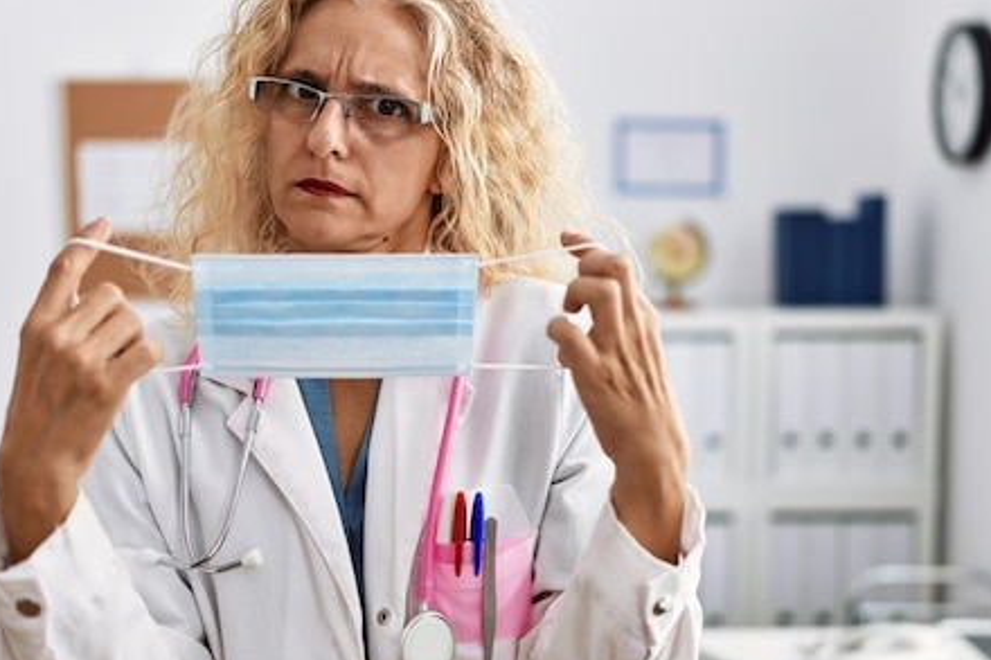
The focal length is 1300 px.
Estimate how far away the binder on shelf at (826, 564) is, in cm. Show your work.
Edge pixels: (829, 516), (828, 624)
Real size across the view ≈ 29.0 cm
Size in the image = √((829 - 828)² + (624 - 516)²) = 108 px
Depth = focal length · real size / size in the image = 1300 · 29.0 / 108 = 349.1 cm
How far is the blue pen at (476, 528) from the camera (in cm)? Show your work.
Edge pixels: (477, 491), (476, 575)
Real size across the view ≈ 7.9 cm
Size in the image = √((477 - 476)² + (575 - 491)²) = 84 px
Depth = focal length · real size / size in the image = 1300 · 7.9 / 84 = 122.3 cm
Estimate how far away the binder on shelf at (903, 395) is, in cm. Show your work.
Edge pixels: (901, 336), (900, 470)
Real size across the view ≈ 35.4 cm
Size in the image = √((901 - 900)² + (470 - 336)²) = 134 px
Depth = focal length · real size / size in the image = 1300 · 35.4 / 134 = 343.4 cm
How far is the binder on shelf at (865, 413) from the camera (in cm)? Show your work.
Edge pixels: (862, 339), (862, 472)
Real size across the view ≈ 35.4 cm
Size in the image = 472 - 339 = 133 px
Depth = focal length · real size / size in the image = 1300 · 35.4 / 133 = 346.0 cm
